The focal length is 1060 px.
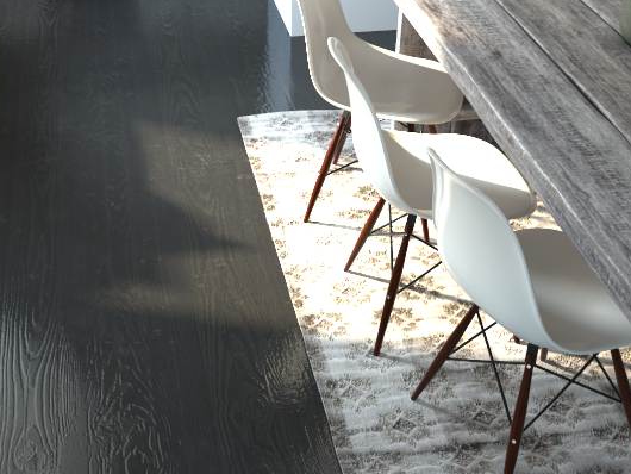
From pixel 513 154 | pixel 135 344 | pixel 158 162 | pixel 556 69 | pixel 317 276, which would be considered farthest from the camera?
pixel 158 162

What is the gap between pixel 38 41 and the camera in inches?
178

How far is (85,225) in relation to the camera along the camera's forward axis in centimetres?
331

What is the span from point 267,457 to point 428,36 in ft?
3.74

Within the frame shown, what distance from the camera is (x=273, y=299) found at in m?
3.02

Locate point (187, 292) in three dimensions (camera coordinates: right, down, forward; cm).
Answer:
(-37, 16, 304)

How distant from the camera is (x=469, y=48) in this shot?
2594 mm

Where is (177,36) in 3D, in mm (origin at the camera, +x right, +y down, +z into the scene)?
(-606, -884, 4592)

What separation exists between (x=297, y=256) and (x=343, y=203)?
341 mm

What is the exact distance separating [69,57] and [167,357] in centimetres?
202

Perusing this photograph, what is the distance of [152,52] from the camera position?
4.44 m

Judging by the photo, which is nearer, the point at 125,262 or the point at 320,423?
the point at 320,423

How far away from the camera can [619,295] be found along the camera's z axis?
182 cm

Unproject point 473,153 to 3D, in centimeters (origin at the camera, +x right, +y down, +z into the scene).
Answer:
(43, -23, 290)

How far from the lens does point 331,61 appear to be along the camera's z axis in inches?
130

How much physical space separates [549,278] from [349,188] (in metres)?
1.18

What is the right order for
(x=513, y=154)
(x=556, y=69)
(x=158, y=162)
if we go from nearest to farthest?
1. (x=513, y=154)
2. (x=556, y=69)
3. (x=158, y=162)

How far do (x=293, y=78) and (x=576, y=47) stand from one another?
181cm

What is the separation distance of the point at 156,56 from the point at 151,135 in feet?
2.31

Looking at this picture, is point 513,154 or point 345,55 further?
point 345,55

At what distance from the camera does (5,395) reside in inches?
104

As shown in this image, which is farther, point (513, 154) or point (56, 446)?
point (56, 446)

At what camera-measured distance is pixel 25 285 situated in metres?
3.04
